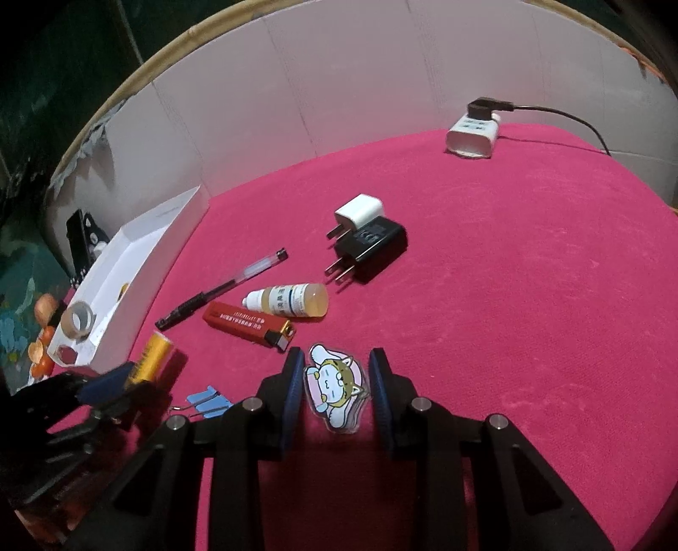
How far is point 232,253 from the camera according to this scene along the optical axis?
250mm

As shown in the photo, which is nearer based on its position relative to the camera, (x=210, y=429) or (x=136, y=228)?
(x=210, y=429)

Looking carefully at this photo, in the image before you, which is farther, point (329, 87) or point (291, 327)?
point (329, 87)

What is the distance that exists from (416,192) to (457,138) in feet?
0.344

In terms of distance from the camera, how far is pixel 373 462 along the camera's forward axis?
99mm

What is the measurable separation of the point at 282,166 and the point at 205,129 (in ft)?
0.473

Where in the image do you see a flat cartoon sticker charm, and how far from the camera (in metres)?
[337, 386], 0.112 metres

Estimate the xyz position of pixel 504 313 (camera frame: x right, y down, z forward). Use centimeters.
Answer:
(9.5, 1.5, 12.5)

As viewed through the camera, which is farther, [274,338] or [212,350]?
[212,350]

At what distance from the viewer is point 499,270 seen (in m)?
0.144

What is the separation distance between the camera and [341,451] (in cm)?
10.7

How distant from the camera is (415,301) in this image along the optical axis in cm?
15.0

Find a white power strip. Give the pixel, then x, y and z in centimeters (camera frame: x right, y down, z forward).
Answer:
(473, 138), at (15.2, -16.5, 22.8)

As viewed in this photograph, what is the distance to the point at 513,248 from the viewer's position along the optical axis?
0.493 feet

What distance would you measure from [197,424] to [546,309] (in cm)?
17.9

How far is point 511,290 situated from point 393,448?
0.392ft

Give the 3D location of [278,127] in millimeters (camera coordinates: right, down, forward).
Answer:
(-85, -233, 327)

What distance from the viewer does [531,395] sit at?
0.092 m

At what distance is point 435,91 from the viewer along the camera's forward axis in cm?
28.1
